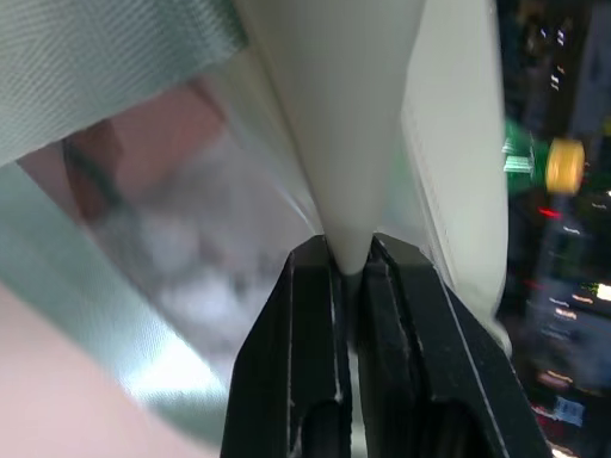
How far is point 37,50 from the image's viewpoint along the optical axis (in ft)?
0.226

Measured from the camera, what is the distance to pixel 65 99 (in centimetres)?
7.4

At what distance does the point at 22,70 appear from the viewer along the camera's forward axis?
2.85 inches

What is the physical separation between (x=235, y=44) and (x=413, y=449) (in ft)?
0.199

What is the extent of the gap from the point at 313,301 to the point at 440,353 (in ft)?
0.060

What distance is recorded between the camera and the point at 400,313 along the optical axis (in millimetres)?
69

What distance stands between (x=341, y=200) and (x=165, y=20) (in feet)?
0.114

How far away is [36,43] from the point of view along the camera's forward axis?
0.223 feet

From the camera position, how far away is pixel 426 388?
5.9cm

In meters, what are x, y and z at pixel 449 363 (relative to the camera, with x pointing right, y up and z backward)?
(0.018, -0.017, -0.061)

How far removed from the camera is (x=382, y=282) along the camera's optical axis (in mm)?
73

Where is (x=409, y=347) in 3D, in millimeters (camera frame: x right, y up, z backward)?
(14, -16, -65)

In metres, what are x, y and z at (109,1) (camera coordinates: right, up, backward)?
(-0.027, 0.031, -0.062)

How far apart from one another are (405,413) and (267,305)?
0.076ft

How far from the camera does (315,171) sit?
63 mm

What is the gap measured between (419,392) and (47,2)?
73mm

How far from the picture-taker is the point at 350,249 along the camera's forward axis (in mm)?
74
